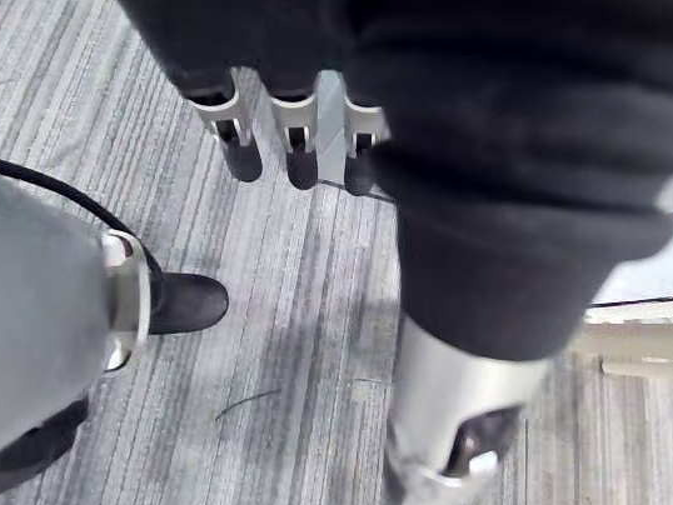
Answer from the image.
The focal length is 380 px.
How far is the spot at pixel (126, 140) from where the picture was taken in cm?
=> 46.5 centimeters
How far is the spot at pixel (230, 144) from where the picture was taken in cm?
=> 14.8 centimeters
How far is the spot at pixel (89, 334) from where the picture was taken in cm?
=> 17.2 centimeters
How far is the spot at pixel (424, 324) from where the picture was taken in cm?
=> 6.8 centimeters
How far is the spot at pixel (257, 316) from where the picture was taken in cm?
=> 47.6 centimeters
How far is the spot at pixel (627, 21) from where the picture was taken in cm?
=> 4.0 centimeters
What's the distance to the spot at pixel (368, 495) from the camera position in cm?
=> 47.9 centimeters
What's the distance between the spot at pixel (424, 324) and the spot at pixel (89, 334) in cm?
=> 16.4 centimeters
